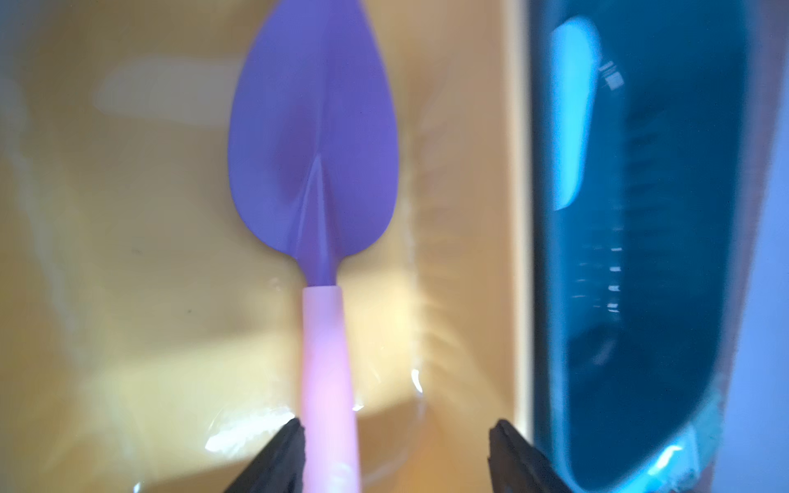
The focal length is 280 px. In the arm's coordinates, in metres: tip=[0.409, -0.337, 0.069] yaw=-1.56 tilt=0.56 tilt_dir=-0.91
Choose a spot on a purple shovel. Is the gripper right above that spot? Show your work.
Purple shovel: pixel (315, 171)
Going straight down, the gripper lands at: (348, 350)
Offset right in the image ≈ -0.015 m
Offset up in the image ≈ 0.080 m
Image right, in the arm's axes = (cos(yaw), sin(yaw)) = (cos(-1.56), sin(-1.56)) = (0.011, -1.000)
Image up, in the arm's axes = (-sin(yaw), cos(yaw)) = (1.000, 0.011)
Move = offset right × image right + offset up × image up = -0.015 × (0.011, -1.000) + 0.080 × (1.000, 0.011) = (0.080, 0.016) m
New position = tip + move = (0.409, -0.337) + (0.080, 0.016) = (0.489, -0.321) m
Length of the move = √(0.080² + 0.016²) = 0.082 m
Lined up (within 0.02 m)? 0.082 ≥ 0.02, so no
